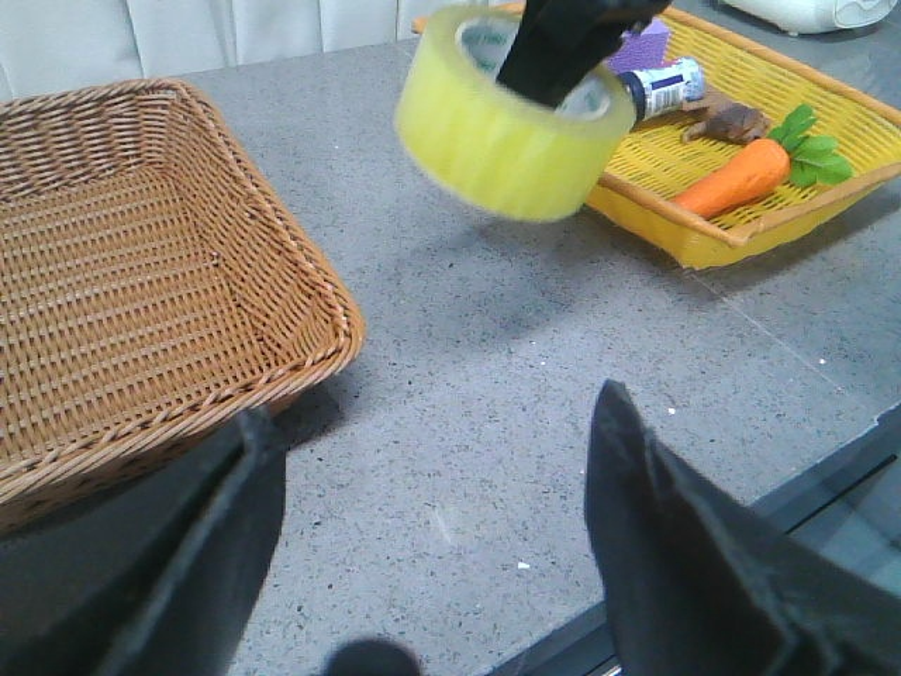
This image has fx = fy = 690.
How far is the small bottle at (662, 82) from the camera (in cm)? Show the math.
Physical span ≈ 3.9 cm
Endpoints: (658, 68), (672, 109)
Span in the image = √((672 - 658)² + (109 - 68)²) = 43 px
Distance from the camera = focal length · physical span / span in the image = 690 · 3.9 / 43 = 62.6 cm
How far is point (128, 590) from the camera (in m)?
0.068
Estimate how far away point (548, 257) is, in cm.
51.3
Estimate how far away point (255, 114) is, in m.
0.650
